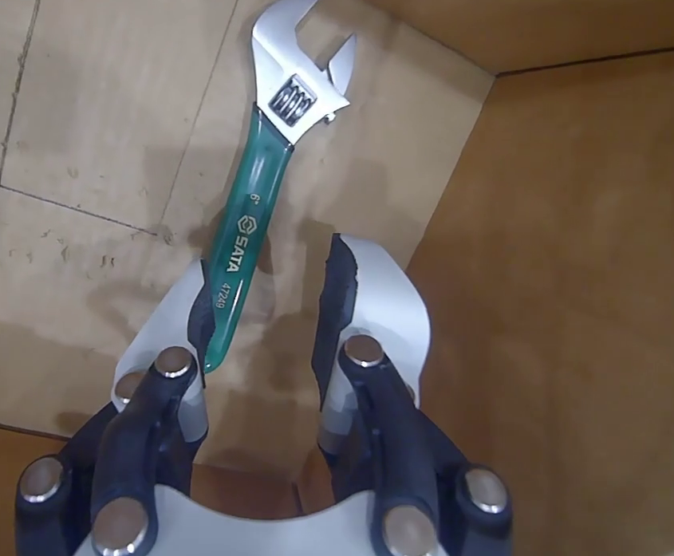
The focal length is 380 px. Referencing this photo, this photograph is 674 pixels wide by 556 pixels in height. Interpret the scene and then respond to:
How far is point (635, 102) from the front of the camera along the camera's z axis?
0.369 ft

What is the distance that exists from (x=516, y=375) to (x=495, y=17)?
0.11 m

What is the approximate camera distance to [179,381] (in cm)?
7.9

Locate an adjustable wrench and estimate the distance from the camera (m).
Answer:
(256,181), 0.145 m

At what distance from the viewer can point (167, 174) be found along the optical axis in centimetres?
14.1

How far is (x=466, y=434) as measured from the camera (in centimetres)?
13.2

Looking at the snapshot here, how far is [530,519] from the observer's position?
0.347ft

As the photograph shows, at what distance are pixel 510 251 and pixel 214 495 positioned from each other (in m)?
0.17

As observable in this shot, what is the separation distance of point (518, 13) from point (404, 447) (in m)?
0.13

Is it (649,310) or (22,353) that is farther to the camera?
(22,353)

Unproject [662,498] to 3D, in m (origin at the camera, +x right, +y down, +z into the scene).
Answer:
(0.066, 0.045, 0.084)

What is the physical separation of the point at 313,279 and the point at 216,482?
11.4 centimetres

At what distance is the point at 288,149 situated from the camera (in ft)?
0.48

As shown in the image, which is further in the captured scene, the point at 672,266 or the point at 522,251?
the point at 522,251

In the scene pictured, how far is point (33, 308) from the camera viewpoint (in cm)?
14.0

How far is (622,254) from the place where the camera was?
0.11 m

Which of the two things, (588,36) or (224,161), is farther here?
(224,161)

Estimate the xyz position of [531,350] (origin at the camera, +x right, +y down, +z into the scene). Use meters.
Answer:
(0.056, 0.022, 0.121)
